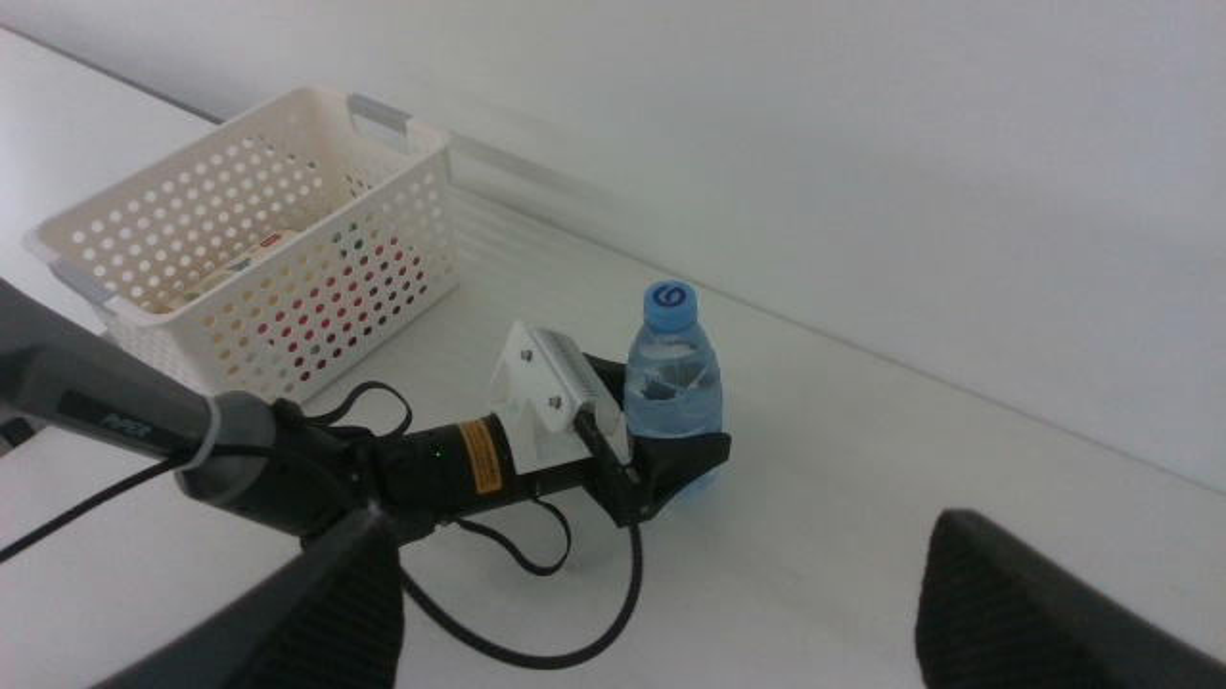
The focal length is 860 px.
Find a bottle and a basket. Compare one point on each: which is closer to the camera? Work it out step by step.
Bottle: pixel (675, 391), depth ~ 51.6 cm
Basket: pixel (288, 171), depth ~ 77.6 cm
Depths: 51.6 < 77.6
Answer: bottle
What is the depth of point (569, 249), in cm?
80.8
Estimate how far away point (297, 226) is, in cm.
80.7
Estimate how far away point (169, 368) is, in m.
0.59
